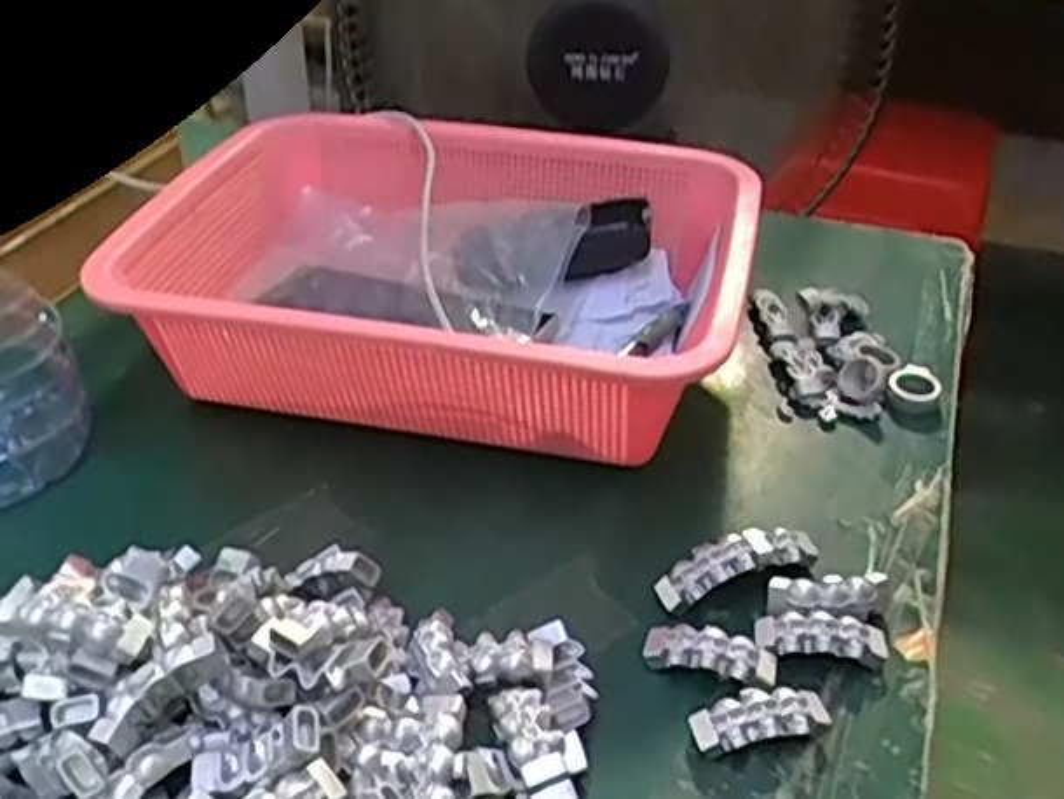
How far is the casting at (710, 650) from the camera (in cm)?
38.9
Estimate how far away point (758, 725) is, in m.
0.359
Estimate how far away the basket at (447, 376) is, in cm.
54.3
